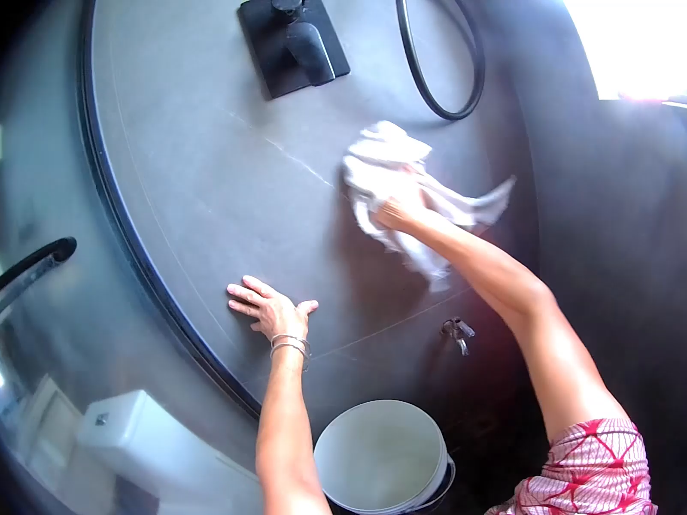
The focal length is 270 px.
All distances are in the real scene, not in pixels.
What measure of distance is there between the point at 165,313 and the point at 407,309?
19.04 inches

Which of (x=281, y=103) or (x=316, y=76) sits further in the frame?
(x=281, y=103)

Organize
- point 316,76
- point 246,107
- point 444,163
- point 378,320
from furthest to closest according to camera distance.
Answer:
point 378,320
point 444,163
point 246,107
point 316,76

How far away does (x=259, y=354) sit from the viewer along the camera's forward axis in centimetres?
50.8

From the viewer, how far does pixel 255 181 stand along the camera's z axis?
39.3cm

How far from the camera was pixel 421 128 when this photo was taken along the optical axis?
396mm

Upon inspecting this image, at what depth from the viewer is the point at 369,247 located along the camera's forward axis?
1.534 ft

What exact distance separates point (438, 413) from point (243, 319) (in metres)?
0.61

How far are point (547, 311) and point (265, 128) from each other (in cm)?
45.5

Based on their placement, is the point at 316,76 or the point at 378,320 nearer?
the point at 316,76

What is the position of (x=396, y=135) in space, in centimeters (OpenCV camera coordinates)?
(7.9, -19.0, 37.6)

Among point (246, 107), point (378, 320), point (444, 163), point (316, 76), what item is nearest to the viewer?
point (316, 76)

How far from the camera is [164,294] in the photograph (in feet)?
1.34

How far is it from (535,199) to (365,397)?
63.5 cm

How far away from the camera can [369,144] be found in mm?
375

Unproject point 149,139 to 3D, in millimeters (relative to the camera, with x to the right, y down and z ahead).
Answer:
(-332, -196, 325)

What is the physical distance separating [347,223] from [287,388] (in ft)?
0.92

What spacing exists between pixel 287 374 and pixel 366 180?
298 millimetres

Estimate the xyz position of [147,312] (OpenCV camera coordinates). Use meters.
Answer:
(-0.389, 0.107, 0.408)

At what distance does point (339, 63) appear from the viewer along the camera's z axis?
0.33m

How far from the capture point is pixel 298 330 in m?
0.39

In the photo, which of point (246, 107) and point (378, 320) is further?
point (378, 320)

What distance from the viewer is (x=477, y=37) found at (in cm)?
32.7
